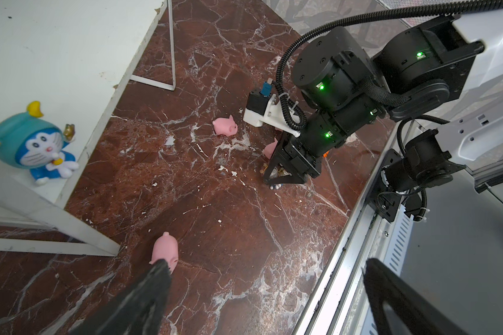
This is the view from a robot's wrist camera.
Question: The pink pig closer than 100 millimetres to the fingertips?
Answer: Nope

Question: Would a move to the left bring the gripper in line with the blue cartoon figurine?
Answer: Yep

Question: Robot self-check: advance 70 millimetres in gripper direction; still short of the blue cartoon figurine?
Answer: Nope

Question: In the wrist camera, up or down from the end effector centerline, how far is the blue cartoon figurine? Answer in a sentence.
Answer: From the hand camera's perspective, the blue cartoon figurine is offset from the gripper centerline by 41 millimetres up.

